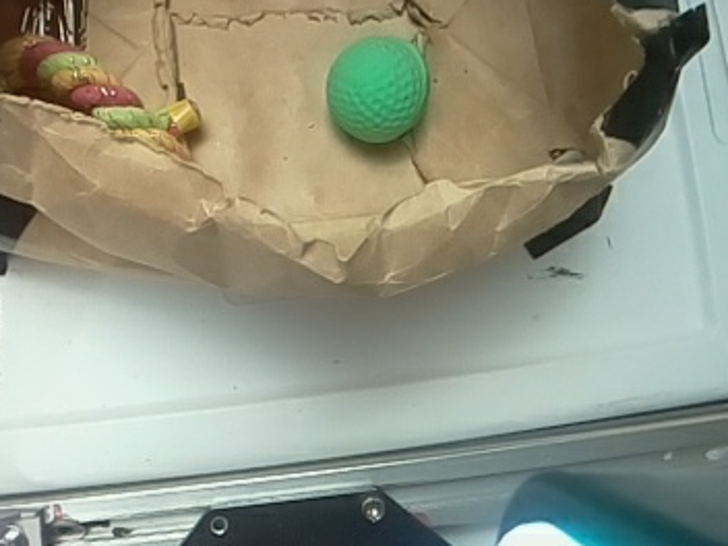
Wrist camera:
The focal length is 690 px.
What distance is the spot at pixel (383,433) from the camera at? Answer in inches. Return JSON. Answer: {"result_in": 11.2}
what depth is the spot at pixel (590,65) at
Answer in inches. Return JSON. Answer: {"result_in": 11.7}
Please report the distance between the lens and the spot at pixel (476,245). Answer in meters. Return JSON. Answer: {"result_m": 0.182}
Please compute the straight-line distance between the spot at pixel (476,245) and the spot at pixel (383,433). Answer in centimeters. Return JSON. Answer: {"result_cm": 12.7}
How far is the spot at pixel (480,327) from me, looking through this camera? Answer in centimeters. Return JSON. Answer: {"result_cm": 29.5}
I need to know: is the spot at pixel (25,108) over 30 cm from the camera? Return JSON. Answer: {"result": false}
